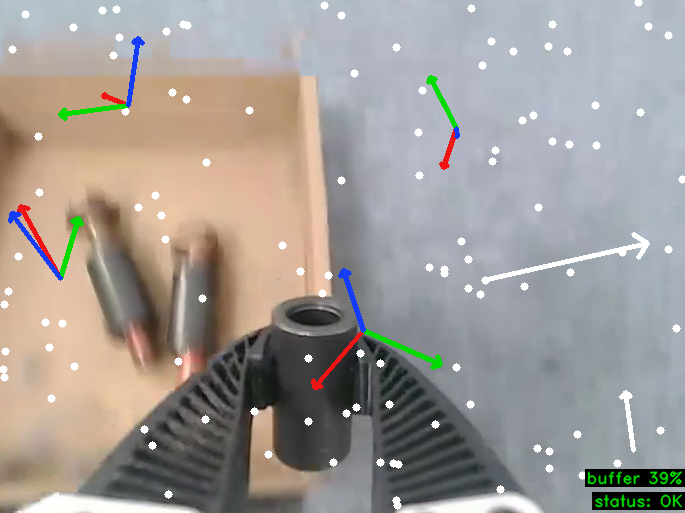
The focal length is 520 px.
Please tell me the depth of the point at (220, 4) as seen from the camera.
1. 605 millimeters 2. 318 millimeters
2
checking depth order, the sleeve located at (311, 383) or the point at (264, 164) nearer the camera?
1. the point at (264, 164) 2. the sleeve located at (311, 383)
2
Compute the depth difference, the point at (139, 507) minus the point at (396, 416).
-23 millimeters.
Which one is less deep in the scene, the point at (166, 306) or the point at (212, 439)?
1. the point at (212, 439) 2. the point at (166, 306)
1
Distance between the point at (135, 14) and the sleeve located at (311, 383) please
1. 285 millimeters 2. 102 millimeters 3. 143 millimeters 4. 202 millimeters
1
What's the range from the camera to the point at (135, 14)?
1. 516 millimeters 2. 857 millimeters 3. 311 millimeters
3
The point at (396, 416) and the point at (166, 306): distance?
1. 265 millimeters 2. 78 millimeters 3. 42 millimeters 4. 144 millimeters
4
